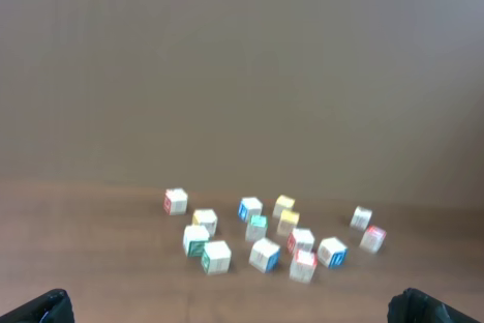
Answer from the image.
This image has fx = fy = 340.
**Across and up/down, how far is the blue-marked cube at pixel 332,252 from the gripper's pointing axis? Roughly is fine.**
It's 6 inches to the right and 10 inches down in the gripper's frame.

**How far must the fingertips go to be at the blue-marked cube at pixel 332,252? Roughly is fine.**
Estimated at 18 inches.

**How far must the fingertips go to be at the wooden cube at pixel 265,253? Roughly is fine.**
Estimated at 15 inches.

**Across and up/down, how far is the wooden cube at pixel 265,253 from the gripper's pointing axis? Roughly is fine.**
The alignment correction needed for the wooden cube at pixel 265,253 in the gripper's frame is 2 inches to the right and 9 inches down.

